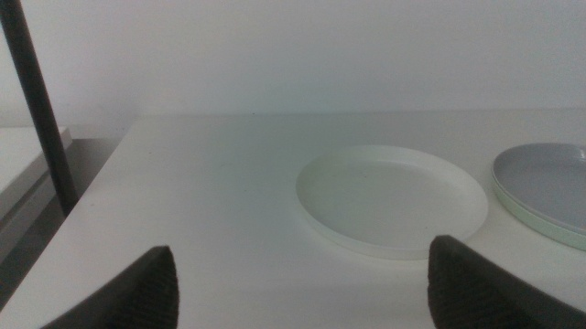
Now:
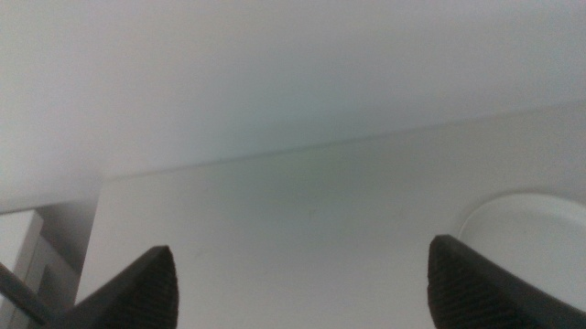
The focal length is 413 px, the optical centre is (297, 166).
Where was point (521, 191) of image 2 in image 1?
[558, 151]
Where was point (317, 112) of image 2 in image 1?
[355, 70]
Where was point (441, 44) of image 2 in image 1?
[479, 13]
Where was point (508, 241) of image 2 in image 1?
[547, 179]
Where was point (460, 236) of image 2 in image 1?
[495, 169]
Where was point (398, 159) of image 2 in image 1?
[431, 124]
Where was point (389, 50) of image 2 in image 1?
[430, 12]
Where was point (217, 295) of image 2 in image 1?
[237, 188]
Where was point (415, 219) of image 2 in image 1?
[447, 158]
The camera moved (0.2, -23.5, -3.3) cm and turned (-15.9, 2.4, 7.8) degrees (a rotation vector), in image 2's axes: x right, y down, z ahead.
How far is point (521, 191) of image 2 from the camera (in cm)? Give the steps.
Same point in image 1: (558, 151)
Lens distortion: small
With the camera's turn undone = (558, 151) rotated by (15.9, -2.4, -7.8) degrees = (537, -2)
Parallax in y = -2 - 191 = -193 px
Pixels from centre = -2 - 166 = -168 px
Depth = (focal length * move down - pixels from centre * move ahead) / parallax = (413 * (-23.5) - (-168) * (-3.3)) / (-193) = (-9705.5 - 554.4) / (-193) = -10259.9 / (-193) = 53.2 cm
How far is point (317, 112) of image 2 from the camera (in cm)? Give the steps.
Same point in image 1: (355, 70)
Lens distortion: small
With the camera's turn undone = (355, 70) rotated by (15.9, -2.4, -7.8) degrees = (320, -69)
Parallax in y = -69 - 112 = -181 px
Pixels from centre = -69 - 166 = -235 px
Depth = (focal length * move down - pixels from centre * move ahead) / parallax = (413 * (-23.5) - (-235) * (-3.3)) / (-181) = (-9705.5 - 775.5) / (-181) = -10481 / (-181) = 57.9 cm
